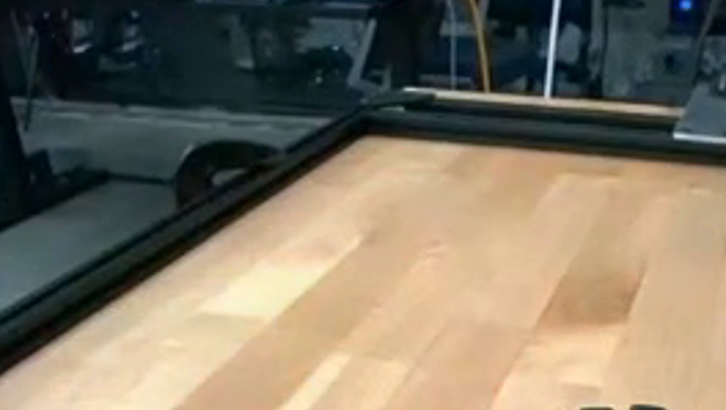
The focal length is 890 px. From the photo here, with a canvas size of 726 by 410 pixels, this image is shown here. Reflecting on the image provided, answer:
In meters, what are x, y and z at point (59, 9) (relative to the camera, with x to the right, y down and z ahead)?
(-0.755, -0.491, 2.545)

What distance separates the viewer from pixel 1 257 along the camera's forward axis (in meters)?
2.861

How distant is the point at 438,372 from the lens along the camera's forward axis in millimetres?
445

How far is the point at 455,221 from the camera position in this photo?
24.93 inches

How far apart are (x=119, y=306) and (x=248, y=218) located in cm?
14.3

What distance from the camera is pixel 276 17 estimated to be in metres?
2.217

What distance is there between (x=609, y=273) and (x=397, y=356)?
157mm

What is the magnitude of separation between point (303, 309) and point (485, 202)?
0.200m

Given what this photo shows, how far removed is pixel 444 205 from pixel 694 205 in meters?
0.186

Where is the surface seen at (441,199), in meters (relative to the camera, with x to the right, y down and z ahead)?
(0.061, -0.004, 0.677)

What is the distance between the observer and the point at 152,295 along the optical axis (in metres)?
0.554

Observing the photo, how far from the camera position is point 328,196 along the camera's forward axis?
69.8 centimetres

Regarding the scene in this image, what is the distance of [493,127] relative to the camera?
80.6 centimetres

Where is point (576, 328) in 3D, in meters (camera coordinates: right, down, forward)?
(0.117, 0.067, 0.473)

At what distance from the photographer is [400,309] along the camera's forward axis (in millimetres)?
511

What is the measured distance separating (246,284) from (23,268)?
2.372 meters

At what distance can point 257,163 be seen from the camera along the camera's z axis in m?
0.719
